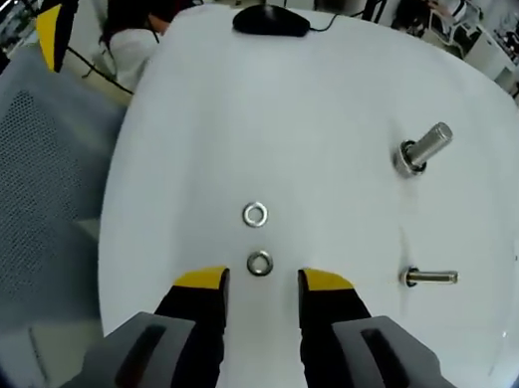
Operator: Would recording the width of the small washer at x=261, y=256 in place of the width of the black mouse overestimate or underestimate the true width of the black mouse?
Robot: Underestimate
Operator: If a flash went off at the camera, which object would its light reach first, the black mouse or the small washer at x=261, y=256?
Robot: The small washer
